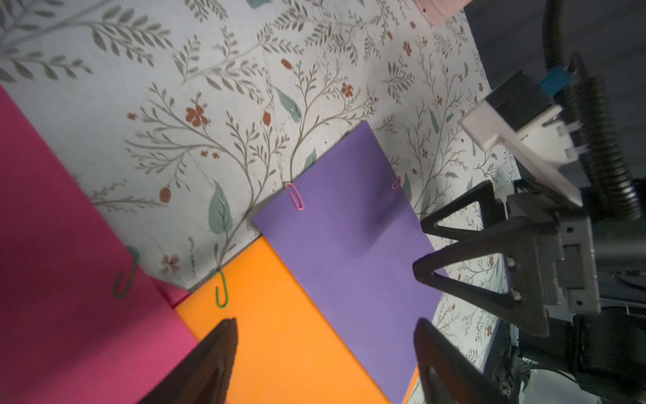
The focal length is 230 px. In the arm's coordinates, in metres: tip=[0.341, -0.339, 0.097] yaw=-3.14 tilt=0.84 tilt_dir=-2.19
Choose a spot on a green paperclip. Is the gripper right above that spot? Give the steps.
Green paperclip: at (221, 290)
Where the gripper would land: (262, 296)
Error right in the picture ~ -0.027 m
Error up in the picture ~ 0.006 m
Picture right, in the arm's axes = (cos(yaw), sin(yaw)) = (cos(-3.14), sin(-3.14)) = (-1.000, -0.002)
Picture up, in the arm's axes = (-sin(yaw), cos(yaw)) = (0.002, -1.000)
Move = error right * picture right + error up * picture up = -0.027 * (-1.000, -0.002) + 0.006 * (0.002, -1.000) = (0.027, -0.006) m
Goal = tip + move = (0.341, -0.339) + (0.027, -0.006) = (0.368, -0.345) m
Length of the move = sqrt(0.027**2 + (-0.006)**2) = 0.028 m
Lined up (within 0.02 m)? 0.028 >= 0.02, so no
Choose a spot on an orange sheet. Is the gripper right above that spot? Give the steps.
Orange sheet: at (280, 332)
Where the gripper would land: (262, 296)
Error right in the picture ~ 0.015 m
Error up in the picture ~ -0.024 m
Picture right, in the arm's axes = (cos(yaw), sin(yaw)) = (cos(-3.14), sin(-3.14)) = (-1.000, -0.002)
Picture up, in the arm's axes = (-sin(yaw), cos(yaw)) = (0.002, -1.000)
Move = error right * picture right + error up * picture up = 0.015 * (-1.000, -0.002) + (-0.024) * (0.002, -1.000) = (-0.015, 0.024) m
Goal = tip + move = (0.341, -0.339) + (-0.015, 0.024) = (0.326, -0.315) m
Length of the move = sqrt((-0.015)**2 + 0.024**2) = 0.028 m
Lined up (within 0.02 m)? 0.028 >= 0.02, so no
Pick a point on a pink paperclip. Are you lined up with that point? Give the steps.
Pink paperclip: at (294, 199)
Where the gripper would land: (262, 296)
Error right in the picture ~ 0.022 m
Error up in the picture ~ 0.067 m
Picture right, in the arm's axes = (cos(yaw), sin(yaw)) = (cos(-3.14), sin(-3.14)) = (-1.000, -0.002)
Picture up, in the arm's axes = (-sin(yaw), cos(yaw)) = (0.002, -1.000)
Move = error right * picture right + error up * picture up = 0.022 * (-1.000, -0.002) + 0.067 * (0.002, -1.000) = (-0.022, -0.067) m
Goal = tip + move = (0.341, -0.339) + (-0.022, -0.067) = (0.319, -0.406) m
Length of the move = sqrt((-0.022)**2 + (-0.067)**2) = 0.071 m
Lined up (within 0.02 m)? 0.071 >= 0.02, so no
